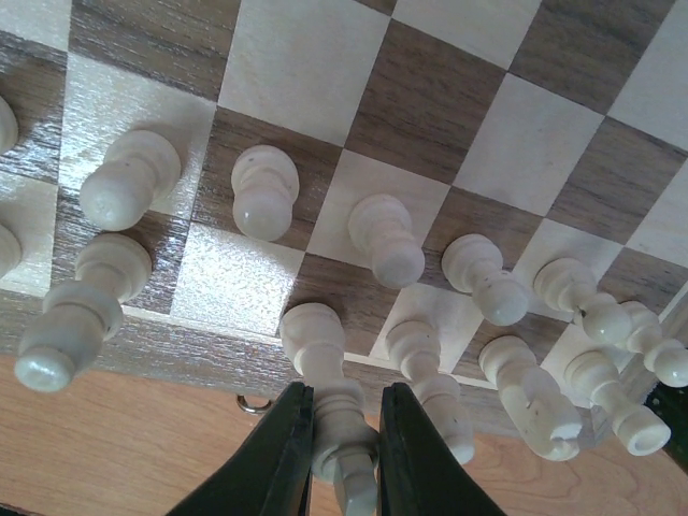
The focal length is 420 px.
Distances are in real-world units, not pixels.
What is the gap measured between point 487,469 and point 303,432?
0.18m

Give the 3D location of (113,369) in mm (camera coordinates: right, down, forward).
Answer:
(-68, 34, 124)

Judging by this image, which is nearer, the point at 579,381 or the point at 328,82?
the point at 328,82

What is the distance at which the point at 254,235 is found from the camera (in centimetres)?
8.2

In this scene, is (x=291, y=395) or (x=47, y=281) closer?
(x=291, y=395)

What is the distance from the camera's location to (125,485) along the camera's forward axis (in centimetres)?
18.1

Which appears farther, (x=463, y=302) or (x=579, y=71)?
(x=463, y=302)

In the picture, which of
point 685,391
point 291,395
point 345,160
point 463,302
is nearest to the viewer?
point 291,395

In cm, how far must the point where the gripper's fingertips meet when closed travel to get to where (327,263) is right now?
3.7

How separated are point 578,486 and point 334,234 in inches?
8.61

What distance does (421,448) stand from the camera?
0.206 feet

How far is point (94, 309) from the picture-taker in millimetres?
83

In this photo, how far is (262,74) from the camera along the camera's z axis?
0.09 m

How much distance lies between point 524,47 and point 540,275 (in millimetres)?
64

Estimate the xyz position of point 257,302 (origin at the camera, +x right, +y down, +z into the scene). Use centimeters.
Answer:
(-2.4, 1.3, 11.9)

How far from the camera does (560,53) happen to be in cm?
9.8

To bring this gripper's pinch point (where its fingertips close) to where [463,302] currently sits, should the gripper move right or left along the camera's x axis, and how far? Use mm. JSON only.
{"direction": "right", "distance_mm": 35}

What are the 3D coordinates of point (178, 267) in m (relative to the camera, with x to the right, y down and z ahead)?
(-0.043, 0.003, 0.111)

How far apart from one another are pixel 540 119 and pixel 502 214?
1.02 inches

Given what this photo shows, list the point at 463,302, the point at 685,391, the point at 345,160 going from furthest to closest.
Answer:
the point at 685,391
the point at 463,302
the point at 345,160

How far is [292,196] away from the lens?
0.324 ft

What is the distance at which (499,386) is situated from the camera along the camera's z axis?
0.420ft

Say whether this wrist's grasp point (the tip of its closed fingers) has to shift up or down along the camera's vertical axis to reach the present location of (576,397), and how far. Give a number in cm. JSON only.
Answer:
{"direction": "down", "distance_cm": 2.0}

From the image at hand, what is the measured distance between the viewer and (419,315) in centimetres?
12.9

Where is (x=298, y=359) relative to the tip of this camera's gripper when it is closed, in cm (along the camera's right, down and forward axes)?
(-1.3, -0.6, 1.4)

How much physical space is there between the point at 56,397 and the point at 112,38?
0.439ft

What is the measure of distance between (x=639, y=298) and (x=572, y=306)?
40mm
